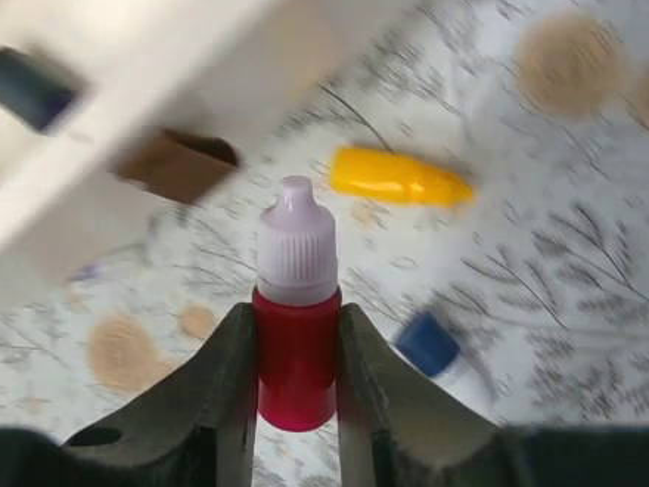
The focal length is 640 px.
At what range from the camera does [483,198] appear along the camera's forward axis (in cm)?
27.3

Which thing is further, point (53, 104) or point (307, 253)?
point (53, 104)

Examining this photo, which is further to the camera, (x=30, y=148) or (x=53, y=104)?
(x=30, y=148)

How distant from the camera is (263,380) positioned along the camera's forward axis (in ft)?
0.474

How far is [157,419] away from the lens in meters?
0.080

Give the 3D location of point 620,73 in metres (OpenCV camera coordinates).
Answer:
(0.114, -0.066, 0.249)

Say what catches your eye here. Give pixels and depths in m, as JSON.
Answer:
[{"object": "small red bottle", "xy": [295, 356], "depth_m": 0.138}, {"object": "blue cap", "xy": [425, 343], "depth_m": 0.270}]

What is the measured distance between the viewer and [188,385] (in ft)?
0.308

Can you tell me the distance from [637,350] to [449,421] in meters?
0.212

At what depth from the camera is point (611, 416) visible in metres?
0.267

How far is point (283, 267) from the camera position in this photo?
0.128 m

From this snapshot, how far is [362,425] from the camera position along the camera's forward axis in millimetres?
98

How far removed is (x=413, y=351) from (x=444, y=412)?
19.0cm

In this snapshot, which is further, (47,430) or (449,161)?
(47,430)

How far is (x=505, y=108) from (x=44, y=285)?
0.644 ft

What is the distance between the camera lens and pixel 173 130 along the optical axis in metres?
0.169

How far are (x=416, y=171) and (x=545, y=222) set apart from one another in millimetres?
57

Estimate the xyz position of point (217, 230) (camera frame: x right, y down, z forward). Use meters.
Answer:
(-0.054, -0.006, 0.318)
